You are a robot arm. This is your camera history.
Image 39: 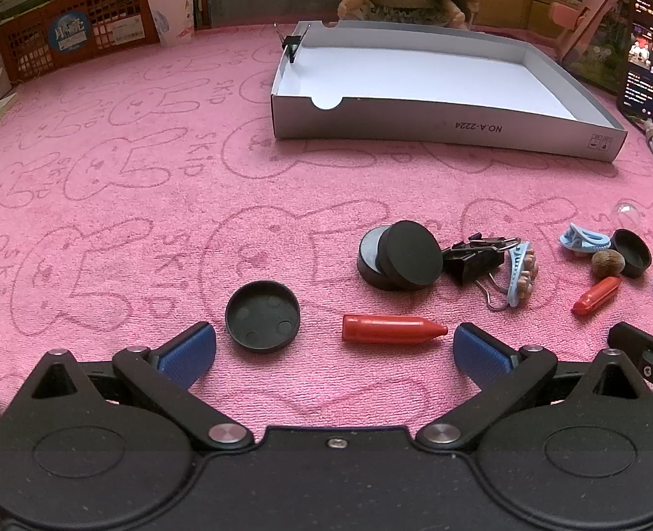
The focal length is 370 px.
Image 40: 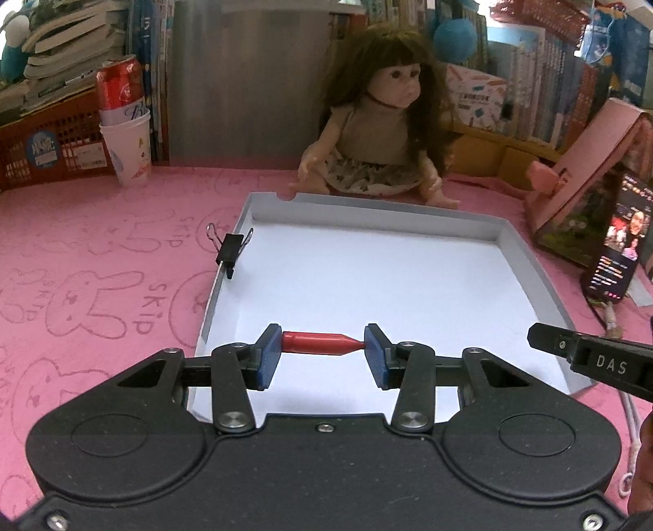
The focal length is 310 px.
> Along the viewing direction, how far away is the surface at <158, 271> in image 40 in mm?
around 252 millimeters
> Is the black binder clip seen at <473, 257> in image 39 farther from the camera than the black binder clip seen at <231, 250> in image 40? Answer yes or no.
no
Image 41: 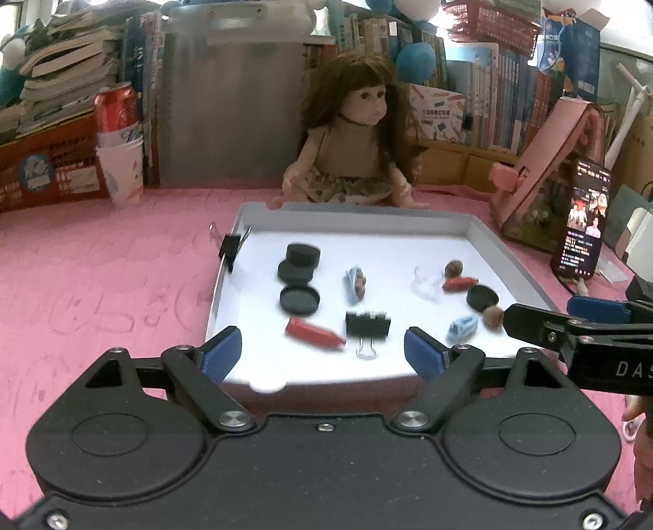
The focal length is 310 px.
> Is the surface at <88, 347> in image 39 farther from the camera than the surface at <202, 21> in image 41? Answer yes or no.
no
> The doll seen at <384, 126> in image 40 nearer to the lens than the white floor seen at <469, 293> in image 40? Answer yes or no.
no
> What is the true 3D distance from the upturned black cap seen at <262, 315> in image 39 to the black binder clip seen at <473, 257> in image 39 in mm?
around 103 millimeters
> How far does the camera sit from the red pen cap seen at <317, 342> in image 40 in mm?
around 137 millimeters
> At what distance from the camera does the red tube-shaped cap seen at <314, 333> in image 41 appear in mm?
around 220 millimeters
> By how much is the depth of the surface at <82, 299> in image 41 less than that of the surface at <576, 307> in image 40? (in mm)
45 millimeters
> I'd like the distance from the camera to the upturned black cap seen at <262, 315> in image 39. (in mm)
around 162 millimeters
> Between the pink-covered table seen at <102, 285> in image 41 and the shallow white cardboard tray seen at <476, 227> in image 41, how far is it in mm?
around 448 millimeters
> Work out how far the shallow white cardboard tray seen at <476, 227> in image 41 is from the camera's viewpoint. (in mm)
around 372 millimeters
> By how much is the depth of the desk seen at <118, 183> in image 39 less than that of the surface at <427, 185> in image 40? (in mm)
124 millimeters
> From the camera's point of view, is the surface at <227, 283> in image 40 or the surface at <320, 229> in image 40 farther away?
the surface at <320, 229> in image 40
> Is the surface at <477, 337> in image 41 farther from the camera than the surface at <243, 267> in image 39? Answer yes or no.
yes
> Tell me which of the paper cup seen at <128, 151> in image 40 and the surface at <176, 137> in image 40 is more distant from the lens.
the surface at <176, 137> in image 40
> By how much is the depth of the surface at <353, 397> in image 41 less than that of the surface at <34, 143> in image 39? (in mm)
112 millimeters
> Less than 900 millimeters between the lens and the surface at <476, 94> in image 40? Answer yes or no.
yes
